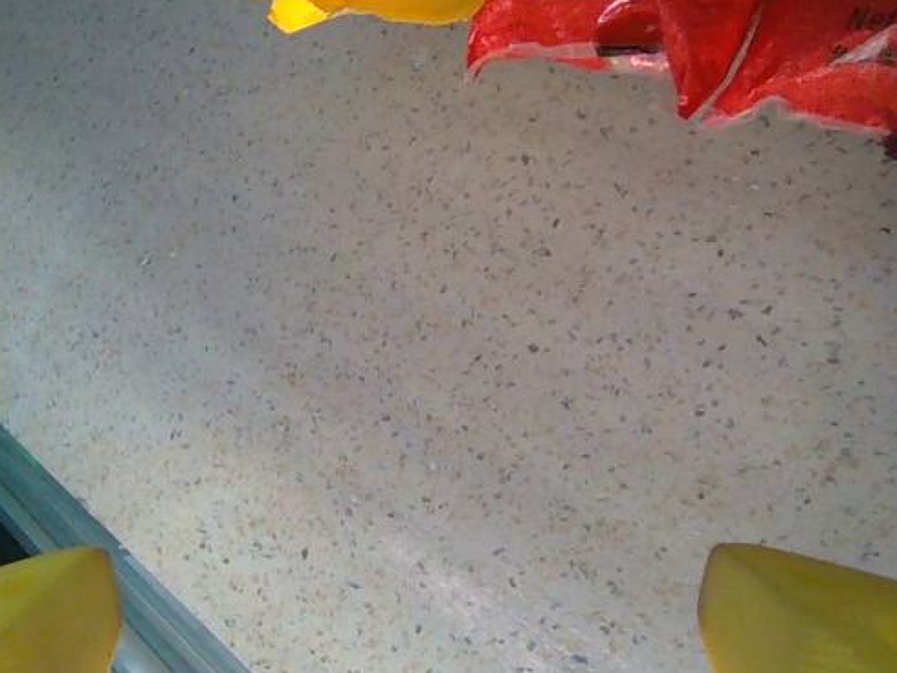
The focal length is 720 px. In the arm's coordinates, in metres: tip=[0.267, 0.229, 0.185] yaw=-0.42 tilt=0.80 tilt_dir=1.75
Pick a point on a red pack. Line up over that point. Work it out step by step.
Red pack: at (567, 0)
Where the gripper would land: (670, 495)
Offset right in the image ≈ 0.001 m
Offset up in the image ≈ 0.130 m
Image right, in the arm's axes = (cos(yaw), sin(yaw)) = (cos(-0.42), sin(-0.42)) = (0.913, -0.408)
Image up, in the arm's axes = (-sin(yaw), cos(yaw)) = (0.408, 0.913)
Move = offset right × image right + offset up × image up = 0.001 × (0.913, -0.408) + 0.130 × (0.408, 0.913) = (0.054, 0.118) m
Target = tip + move = (0.267, 0.229) + (0.054, 0.118) = (0.321, 0.347) m
Length of the move = √(0.054² + 0.118²) = 0.130 m
Lined up to begin with (within 0.02 m)? 0.130 ≥ 0.02, so no
